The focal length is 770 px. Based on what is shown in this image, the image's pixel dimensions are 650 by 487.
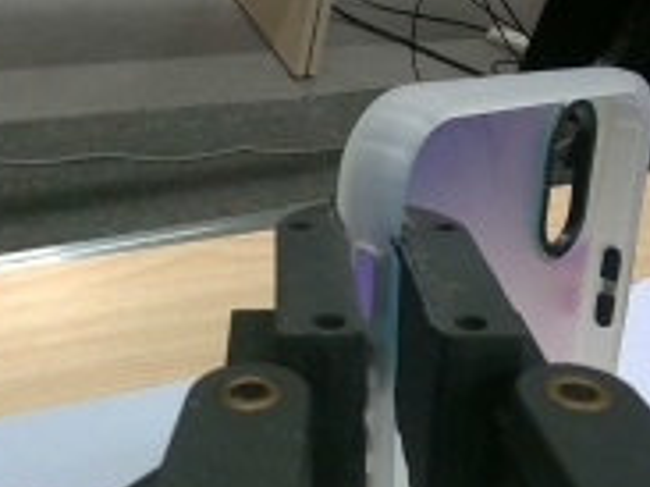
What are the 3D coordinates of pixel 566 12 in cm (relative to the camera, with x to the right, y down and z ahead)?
(44.3, -42.7, 141.6)

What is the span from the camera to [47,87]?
59.89 inches

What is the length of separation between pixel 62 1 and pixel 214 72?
43.9 centimetres

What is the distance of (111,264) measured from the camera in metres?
0.37

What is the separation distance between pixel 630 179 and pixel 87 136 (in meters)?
1.36

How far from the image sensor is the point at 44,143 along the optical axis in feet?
4.58

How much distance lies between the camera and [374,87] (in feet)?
5.72

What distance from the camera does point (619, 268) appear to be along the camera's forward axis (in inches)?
7.69

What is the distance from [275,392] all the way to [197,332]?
0.930 feet

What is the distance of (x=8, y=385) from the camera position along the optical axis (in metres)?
0.31

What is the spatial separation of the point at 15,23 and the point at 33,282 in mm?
1513

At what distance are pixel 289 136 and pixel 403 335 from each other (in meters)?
1.47

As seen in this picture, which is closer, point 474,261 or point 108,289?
point 474,261

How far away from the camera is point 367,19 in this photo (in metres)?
1.98

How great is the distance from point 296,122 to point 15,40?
2.083ft

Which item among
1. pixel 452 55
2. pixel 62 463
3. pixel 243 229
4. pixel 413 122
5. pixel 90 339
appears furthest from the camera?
pixel 452 55

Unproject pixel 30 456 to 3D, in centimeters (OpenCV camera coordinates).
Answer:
(-10.5, 7.5, 27.1)

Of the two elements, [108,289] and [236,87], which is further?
[236,87]

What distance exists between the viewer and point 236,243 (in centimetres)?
39.8

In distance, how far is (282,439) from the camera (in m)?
0.07

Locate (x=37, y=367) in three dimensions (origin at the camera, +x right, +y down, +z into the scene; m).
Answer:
(-0.122, 0.052, 0.323)

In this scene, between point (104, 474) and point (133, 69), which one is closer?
point (104, 474)

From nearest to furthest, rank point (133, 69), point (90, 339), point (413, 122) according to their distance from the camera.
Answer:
point (413, 122) < point (90, 339) < point (133, 69)
